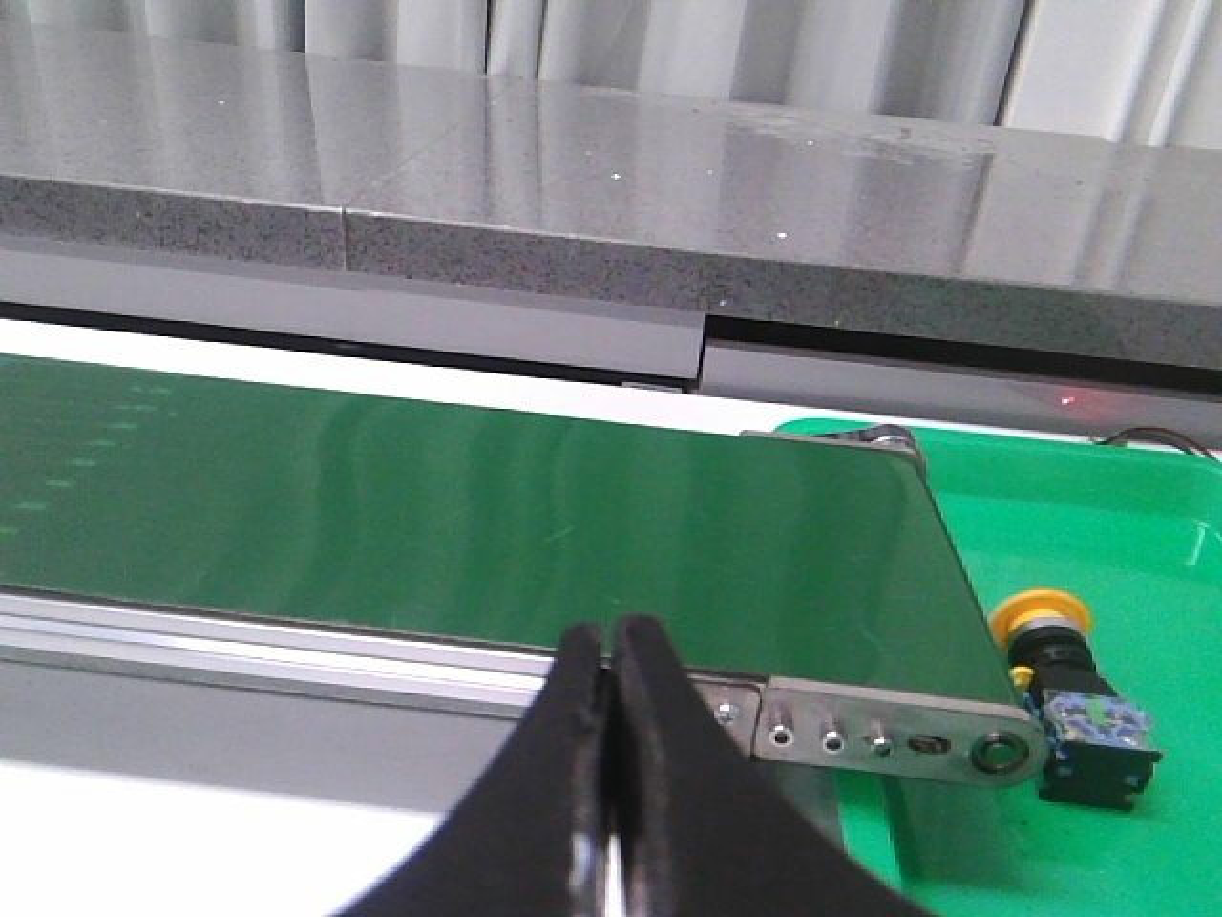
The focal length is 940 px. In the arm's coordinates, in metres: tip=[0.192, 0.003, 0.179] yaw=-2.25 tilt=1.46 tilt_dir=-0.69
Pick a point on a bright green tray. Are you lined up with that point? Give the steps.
Bright green tray: pixel (1146, 575)
Spot straight below the gripper: below the image
Error right in the image ≈ 0.263 m
Error up in the image ≈ 0.284 m
Image right, in the arm's axes = (cos(yaw), sin(yaw)) = (cos(-2.25), sin(-2.25)) = (-0.628, -0.778)
Image up, in the arm's axes = (-sin(yaw), cos(yaw)) = (0.778, -0.628)
Move = error right × image right + error up × image up = 0.263 × (-0.628, -0.778) + 0.284 × (0.778, -0.628) = (0.056, -0.383) m
Target = tip + move = (0.192, 0.003) + (0.056, -0.383) = (0.248, -0.380) m
Distance to move = √(0.056² + (-0.383)²) = 0.387 m
Lined up (within 0.02 m)? 0.387 ≥ 0.02, so no
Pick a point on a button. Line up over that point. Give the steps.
Button: pixel (1074, 698)
Spot straight below the gripper: below the image
Error right in the image ≈ 0.167 m
Error up in the image ≈ 0.164 m
Image right, in the arm's axes = (cos(yaw), sin(yaw)) = (cos(-2.25), sin(-2.25)) = (-0.628, -0.778)
Image up, in the arm's axes = (-sin(yaw), cos(yaw)) = (0.778, -0.628)
Move = error right × image right + error up × image up = 0.167 × (-0.628, -0.778) + 0.164 × (0.778, -0.628) = (0.023, -0.233) m
Target = tip + move = (0.192, 0.003) + (0.023, -0.233) = (0.215, -0.230) m
Distance to move = √(0.023² + (-0.233)²) = 0.234 m
Lined up already (within 0.02 m)? 0.234 ≥ 0.02, so no
